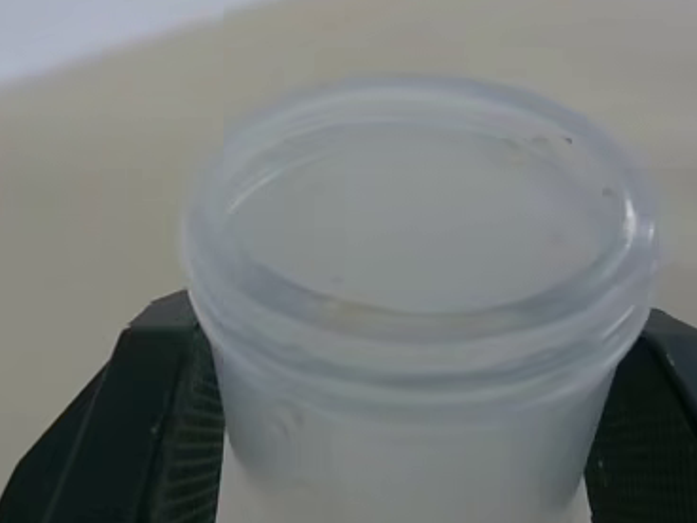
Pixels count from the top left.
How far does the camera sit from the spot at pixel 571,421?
7.4 centimeters
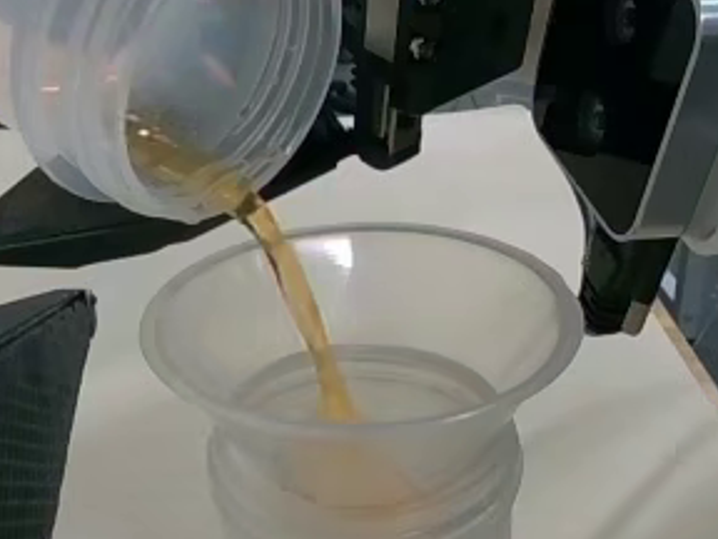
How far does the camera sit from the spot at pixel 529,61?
14.8 centimeters
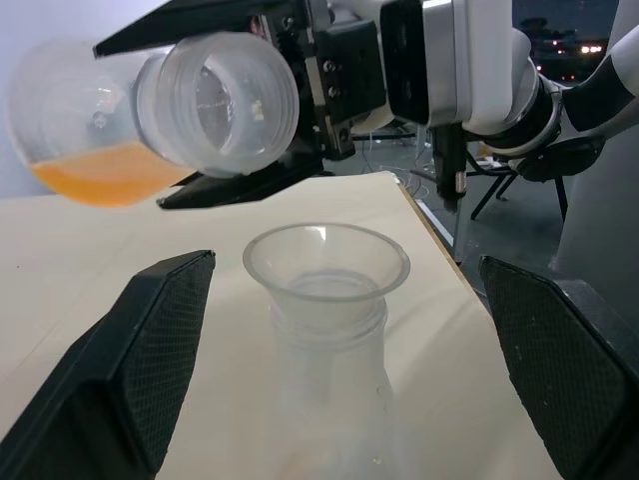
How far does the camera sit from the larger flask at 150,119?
12.7 centimeters
